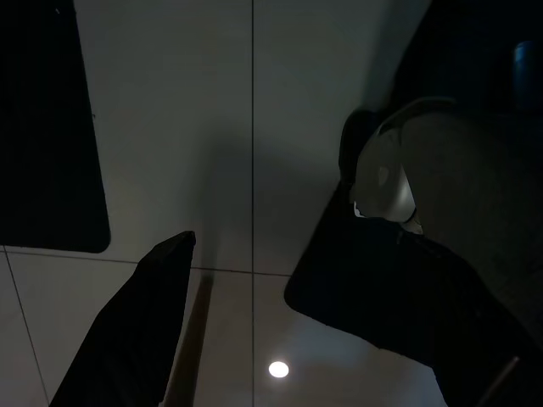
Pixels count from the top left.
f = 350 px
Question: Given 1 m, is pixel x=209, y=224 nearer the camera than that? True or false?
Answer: true

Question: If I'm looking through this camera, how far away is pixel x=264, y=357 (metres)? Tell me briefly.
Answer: In this image, the depth of pixel x=264, y=357 is roughly 0.812 m.

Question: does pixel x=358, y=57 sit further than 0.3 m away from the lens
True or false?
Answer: true

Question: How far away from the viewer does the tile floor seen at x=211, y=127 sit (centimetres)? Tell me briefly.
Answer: The range from the camera to the tile floor seen at x=211, y=127 is 61.5 cm.

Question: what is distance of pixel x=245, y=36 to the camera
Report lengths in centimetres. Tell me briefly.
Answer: The estimated depth of pixel x=245, y=36 from the camera is 55.5 cm.

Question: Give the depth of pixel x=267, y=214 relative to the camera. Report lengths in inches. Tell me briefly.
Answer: Pixel x=267, y=214 sits 26.4 in from the camera.

